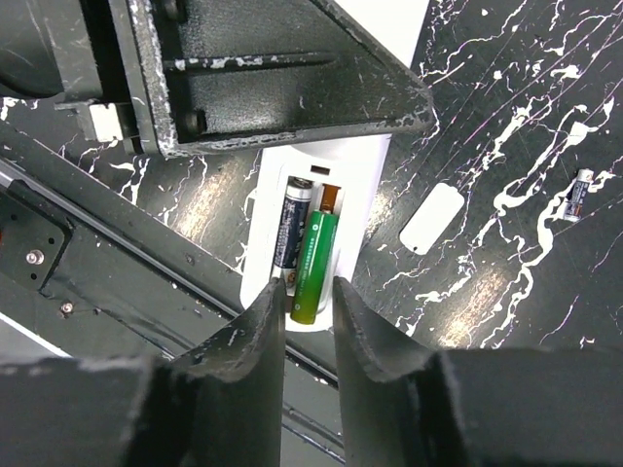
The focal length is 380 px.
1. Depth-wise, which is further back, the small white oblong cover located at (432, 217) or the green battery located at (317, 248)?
small white oblong cover
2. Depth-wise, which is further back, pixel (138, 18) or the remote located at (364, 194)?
remote located at (364, 194)
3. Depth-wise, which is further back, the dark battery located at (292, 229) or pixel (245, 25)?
dark battery located at (292, 229)
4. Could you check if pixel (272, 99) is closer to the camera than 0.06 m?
No
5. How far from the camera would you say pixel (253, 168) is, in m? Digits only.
0.328
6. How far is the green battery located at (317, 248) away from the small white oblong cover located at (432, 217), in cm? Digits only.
20.4
